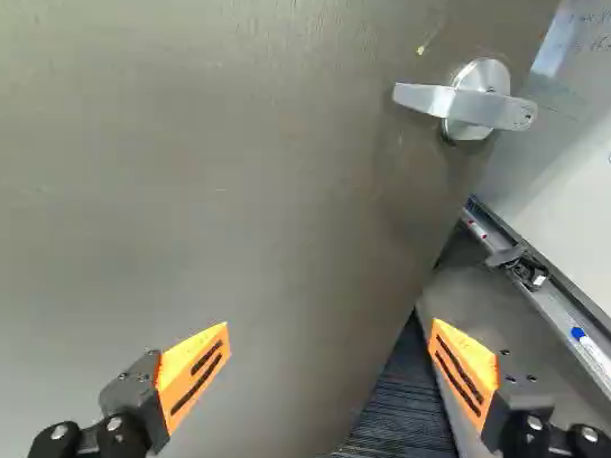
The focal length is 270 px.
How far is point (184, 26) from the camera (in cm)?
19.0
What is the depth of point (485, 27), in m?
0.265
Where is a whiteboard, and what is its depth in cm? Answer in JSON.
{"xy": [582, 183], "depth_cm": 61.6}
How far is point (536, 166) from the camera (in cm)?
77.0
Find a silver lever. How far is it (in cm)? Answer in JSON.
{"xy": [478, 105], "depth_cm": 24.3}
